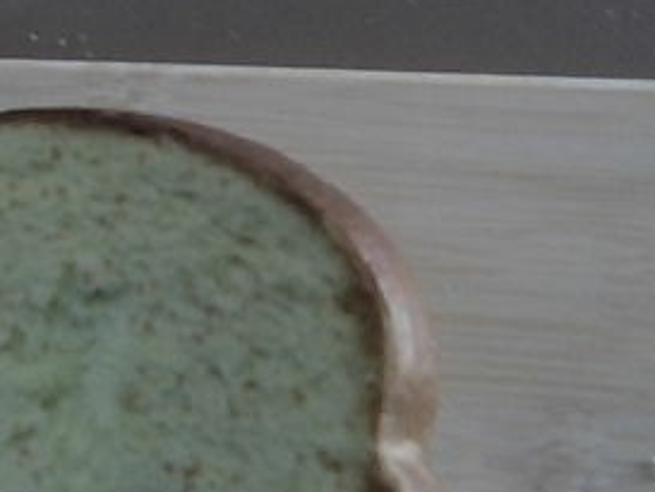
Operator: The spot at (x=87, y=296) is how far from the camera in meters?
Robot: Approximately 0.157 meters
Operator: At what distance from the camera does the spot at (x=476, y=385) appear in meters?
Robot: Approximately 0.199 meters
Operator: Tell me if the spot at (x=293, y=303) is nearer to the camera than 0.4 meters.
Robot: Yes
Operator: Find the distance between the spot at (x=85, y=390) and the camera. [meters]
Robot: Approximately 0.157 meters
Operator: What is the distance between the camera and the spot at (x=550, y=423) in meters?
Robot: Approximately 0.199 meters
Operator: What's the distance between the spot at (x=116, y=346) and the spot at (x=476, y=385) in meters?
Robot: Approximately 0.070 meters
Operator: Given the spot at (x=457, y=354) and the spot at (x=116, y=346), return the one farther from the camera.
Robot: The spot at (x=457, y=354)
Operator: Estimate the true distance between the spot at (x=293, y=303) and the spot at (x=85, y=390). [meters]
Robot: Approximately 0.032 meters
